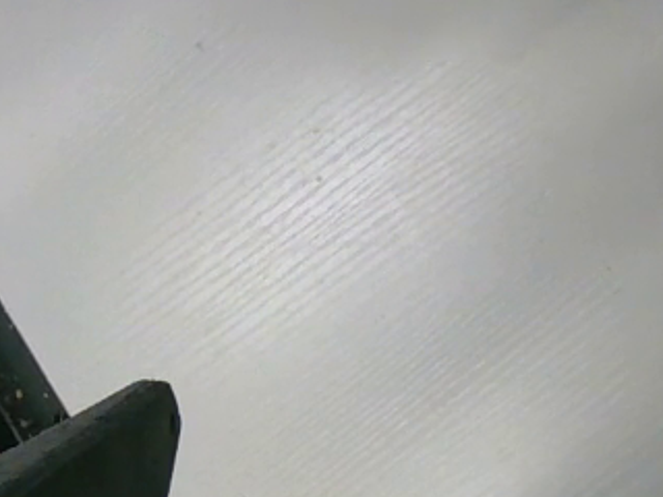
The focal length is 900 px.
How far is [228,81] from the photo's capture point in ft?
1.354

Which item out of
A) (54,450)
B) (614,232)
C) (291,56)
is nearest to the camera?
(54,450)

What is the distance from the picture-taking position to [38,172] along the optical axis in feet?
1.455

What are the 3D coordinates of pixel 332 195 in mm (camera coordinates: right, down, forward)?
(2, -23, 391)

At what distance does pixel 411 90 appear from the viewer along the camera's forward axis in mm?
383

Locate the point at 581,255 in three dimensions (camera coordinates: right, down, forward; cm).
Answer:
(10.1, 0.3, 35.2)

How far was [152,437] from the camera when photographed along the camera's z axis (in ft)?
0.467

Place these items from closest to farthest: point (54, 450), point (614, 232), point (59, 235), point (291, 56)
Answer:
point (54, 450) < point (614, 232) < point (291, 56) < point (59, 235)

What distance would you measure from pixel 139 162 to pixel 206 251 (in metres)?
0.054

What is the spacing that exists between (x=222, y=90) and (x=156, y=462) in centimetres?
29.0

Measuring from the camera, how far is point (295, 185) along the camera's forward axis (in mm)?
398

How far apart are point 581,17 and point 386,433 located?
19.0cm

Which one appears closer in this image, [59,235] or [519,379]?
[519,379]

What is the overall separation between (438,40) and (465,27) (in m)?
0.012

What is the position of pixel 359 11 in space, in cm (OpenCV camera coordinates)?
(1.3, -10.2, 39.4)

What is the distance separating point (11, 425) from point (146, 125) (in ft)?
0.530

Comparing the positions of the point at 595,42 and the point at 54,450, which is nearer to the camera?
the point at 54,450

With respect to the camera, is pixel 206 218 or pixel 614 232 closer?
pixel 614 232

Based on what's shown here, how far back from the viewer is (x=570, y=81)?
0.360 m

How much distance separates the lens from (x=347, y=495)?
378 millimetres

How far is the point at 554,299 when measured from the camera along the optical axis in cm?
35.5

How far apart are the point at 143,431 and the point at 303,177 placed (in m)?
0.267

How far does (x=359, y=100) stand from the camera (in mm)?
391
